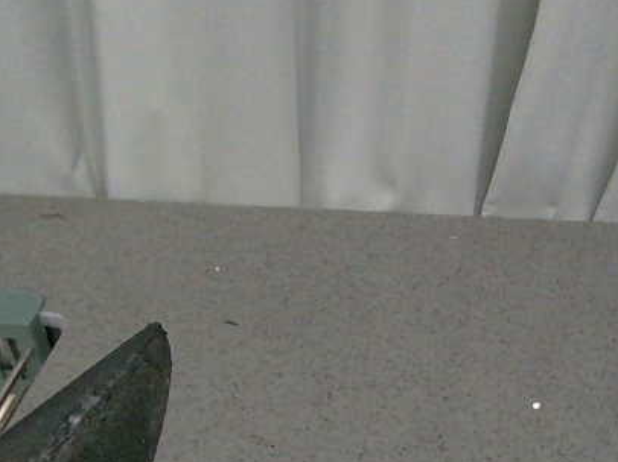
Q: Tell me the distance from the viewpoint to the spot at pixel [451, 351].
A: 48.2 cm
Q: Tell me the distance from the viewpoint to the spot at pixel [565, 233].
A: 63.0 cm
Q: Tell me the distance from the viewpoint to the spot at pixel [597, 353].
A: 48.1 cm
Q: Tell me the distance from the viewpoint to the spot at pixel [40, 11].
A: 57.4 cm
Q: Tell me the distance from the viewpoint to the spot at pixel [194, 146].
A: 63.1 cm
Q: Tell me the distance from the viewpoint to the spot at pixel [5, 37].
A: 58.4 cm
